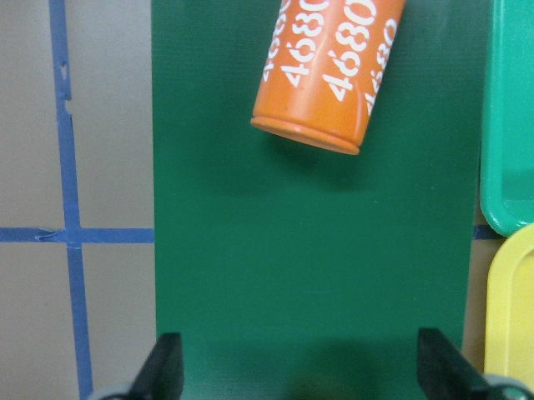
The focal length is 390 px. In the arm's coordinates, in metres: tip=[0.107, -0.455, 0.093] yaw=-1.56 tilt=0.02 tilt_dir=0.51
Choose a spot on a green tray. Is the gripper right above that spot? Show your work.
Green tray: pixel (506, 171)
Spot straight below the gripper: (294, 317)
Offset right in the picture ≈ 0.140 m
Offset up in the picture ≈ 0.068 m
Picture right, in the arm's axes = (cos(yaw), sin(yaw)) = (cos(-1.56), sin(-1.56)) = (0.011, -1.000)
Picture up, in the arm's axes = (-sin(yaw), cos(yaw)) = (1.000, 0.011)
Move = offset right * picture right + offset up * picture up = 0.140 * (0.011, -1.000) + 0.068 * (1.000, 0.011) = (0.070, -0.139) m
Goal = tip + move = (0.107, -0.455) + (0.070, -0.139) = (0.177, -0.594) m
Distance to move = sqrt(0.070^2 + (-0.139)^2) = 0.156 m
Lined up (within 0.02 m)? 0.156 >= 0.02, so no
